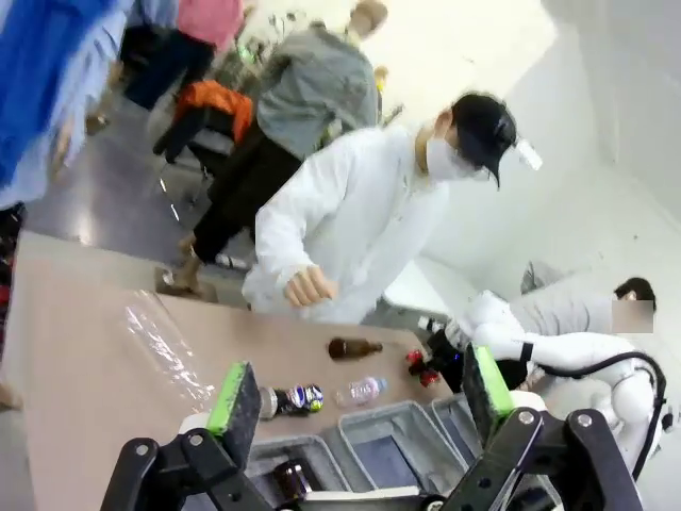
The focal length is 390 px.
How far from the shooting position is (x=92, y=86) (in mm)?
570

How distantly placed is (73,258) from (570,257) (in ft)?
12.10

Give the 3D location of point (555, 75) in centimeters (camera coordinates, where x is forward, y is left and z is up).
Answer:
(192.0, -132.3, 114.6)

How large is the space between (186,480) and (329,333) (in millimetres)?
901

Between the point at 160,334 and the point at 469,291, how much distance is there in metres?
2.58

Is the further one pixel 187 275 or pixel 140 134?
pixel 140 134

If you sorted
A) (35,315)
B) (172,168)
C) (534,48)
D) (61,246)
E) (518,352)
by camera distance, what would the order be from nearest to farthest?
(35,315) → (518,352) → (61,246) → (534,48) → (172,168)

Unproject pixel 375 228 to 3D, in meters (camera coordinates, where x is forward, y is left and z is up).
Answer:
(0.955, -0.085, 0.082)

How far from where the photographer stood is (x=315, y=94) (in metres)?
1.39

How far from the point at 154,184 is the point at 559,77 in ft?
9.13

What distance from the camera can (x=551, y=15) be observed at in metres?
1.69

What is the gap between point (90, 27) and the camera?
441 mm

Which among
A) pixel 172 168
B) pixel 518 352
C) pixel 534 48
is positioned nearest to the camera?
pixel 518 352

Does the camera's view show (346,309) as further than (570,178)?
No

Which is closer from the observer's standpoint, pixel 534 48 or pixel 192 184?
pixel 534 48

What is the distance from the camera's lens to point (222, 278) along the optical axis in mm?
2214

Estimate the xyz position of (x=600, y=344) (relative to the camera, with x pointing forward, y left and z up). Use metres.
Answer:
(0.776, -0.633, -0.202)

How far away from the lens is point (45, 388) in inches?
15.05

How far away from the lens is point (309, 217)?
0.88 m

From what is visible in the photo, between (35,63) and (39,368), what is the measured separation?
1.418 ft

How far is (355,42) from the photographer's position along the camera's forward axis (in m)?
1.46

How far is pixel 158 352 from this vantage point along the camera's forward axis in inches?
22.54

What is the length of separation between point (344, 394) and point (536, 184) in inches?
108.77
